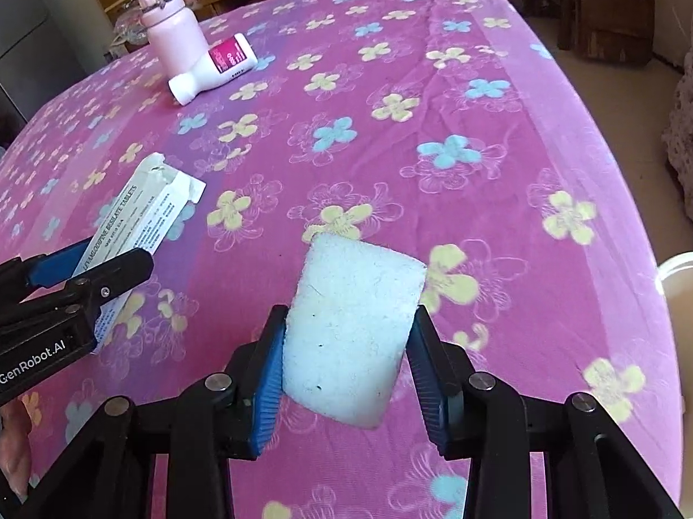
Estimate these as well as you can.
Pushing the pink flowered cloth seen at column 402, row 113 to the white sponge block seen at column 349, row 320 moves it, in depth from the camera, closer
the on-screen vertical direction for getting the white sponge block seen at column 349, row 320 to the pink flowered cloth seen at column 402, row 113 is up
